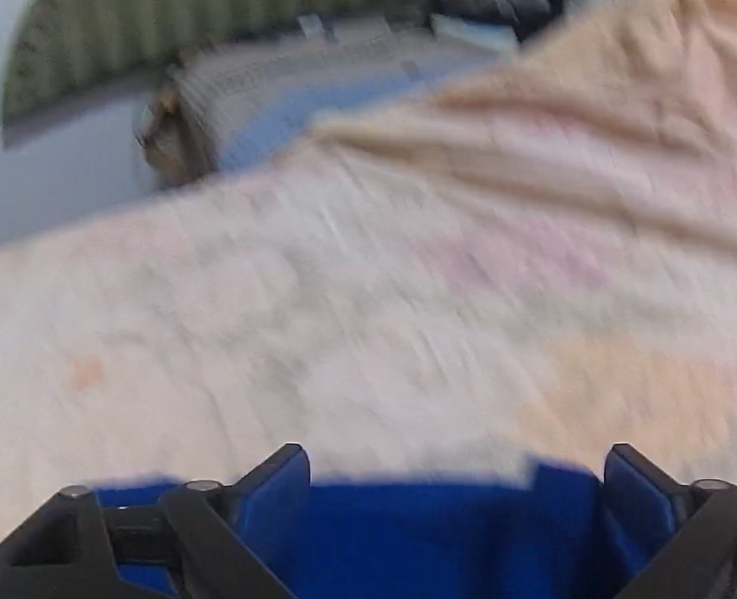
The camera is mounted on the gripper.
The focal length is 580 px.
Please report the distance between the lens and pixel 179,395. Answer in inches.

around 11.8 inches

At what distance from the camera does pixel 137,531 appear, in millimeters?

around 88 millimeters

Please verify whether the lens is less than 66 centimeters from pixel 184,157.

nope

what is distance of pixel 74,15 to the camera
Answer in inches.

around 38.0 inches

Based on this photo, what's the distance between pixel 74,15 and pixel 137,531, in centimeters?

around 120.6 centimeters

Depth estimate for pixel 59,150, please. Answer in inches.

around 43.9 inches

